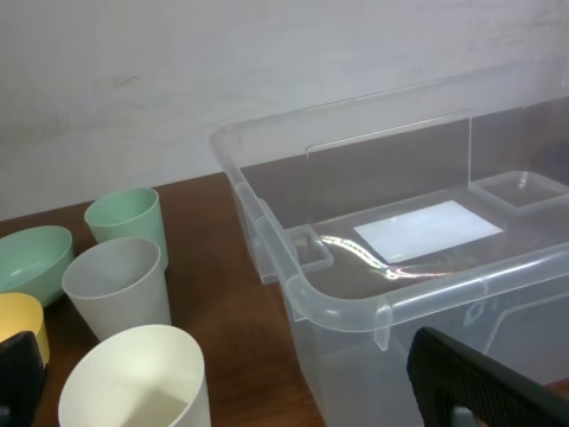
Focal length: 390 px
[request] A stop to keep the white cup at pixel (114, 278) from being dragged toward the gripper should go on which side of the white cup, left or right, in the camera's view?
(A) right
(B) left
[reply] (A)
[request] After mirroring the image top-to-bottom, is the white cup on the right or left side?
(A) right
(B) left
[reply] (B)
